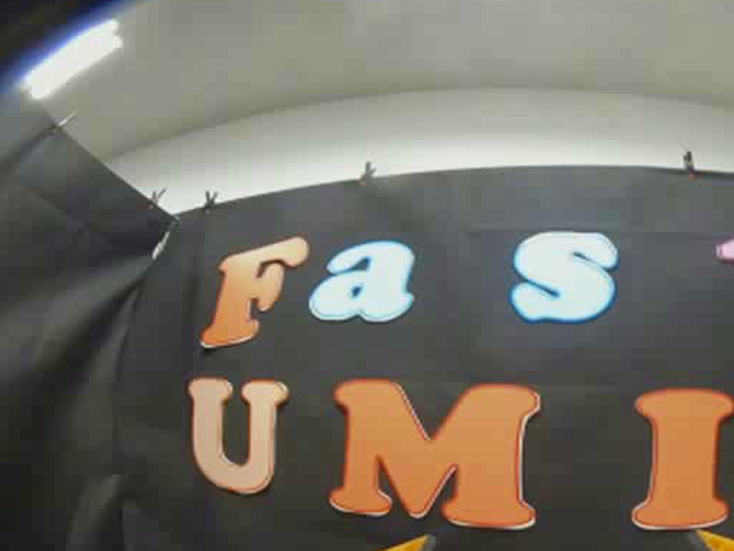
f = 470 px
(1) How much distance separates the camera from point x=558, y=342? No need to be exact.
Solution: 65 cm
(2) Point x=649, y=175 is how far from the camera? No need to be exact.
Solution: 73 cm
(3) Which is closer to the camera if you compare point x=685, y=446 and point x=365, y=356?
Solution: point x=685, y=446
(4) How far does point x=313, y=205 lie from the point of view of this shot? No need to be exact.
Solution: 100 cm
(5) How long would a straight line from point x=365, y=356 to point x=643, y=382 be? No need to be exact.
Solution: 45 cm
